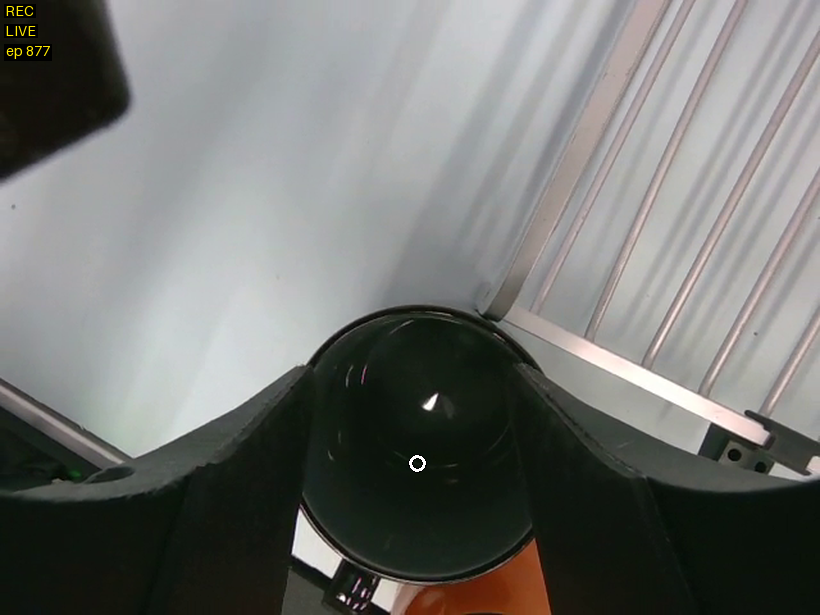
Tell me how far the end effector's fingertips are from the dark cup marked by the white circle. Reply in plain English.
Approximately 8.4 cm.
